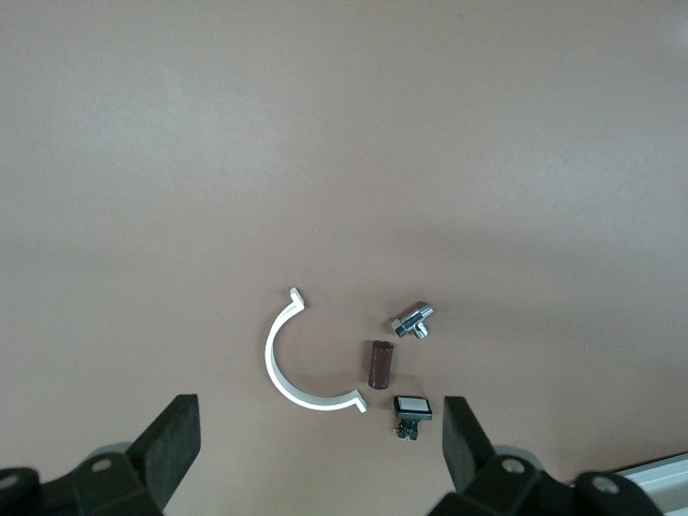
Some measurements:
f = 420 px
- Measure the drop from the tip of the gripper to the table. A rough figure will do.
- 40 centimeters
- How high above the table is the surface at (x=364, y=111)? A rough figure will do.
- 0 centimeters
